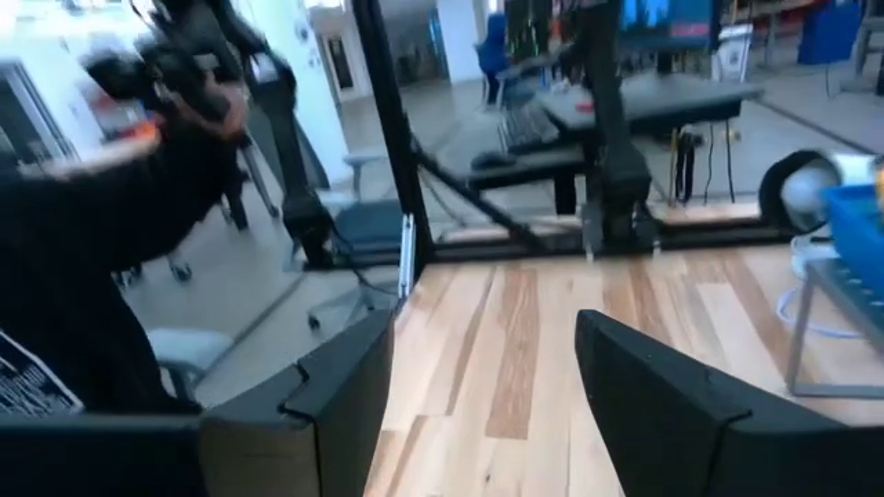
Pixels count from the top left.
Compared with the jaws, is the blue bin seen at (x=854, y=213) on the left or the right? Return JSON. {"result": "right"}
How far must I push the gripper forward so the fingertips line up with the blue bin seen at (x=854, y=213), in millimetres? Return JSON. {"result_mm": 260}
